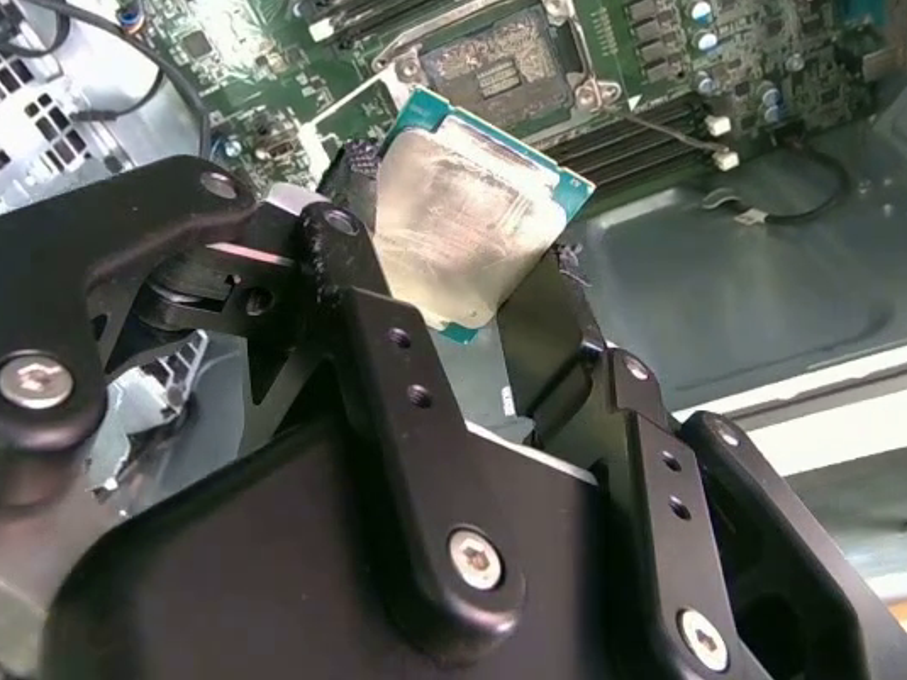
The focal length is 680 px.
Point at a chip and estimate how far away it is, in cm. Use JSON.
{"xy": [463, 207], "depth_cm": 14.3}
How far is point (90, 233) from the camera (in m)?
0.081
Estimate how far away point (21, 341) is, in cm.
6.3
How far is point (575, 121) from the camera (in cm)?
32.5
